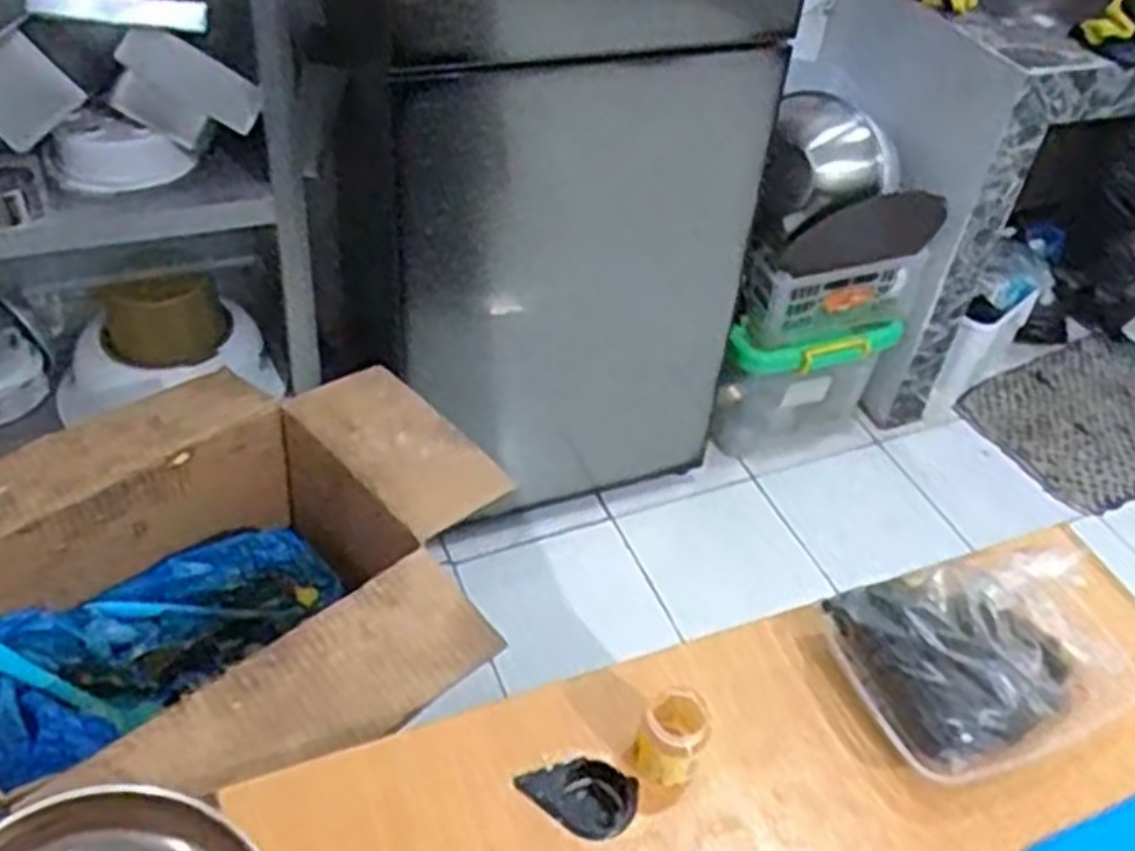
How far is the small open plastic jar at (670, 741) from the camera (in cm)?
66.4
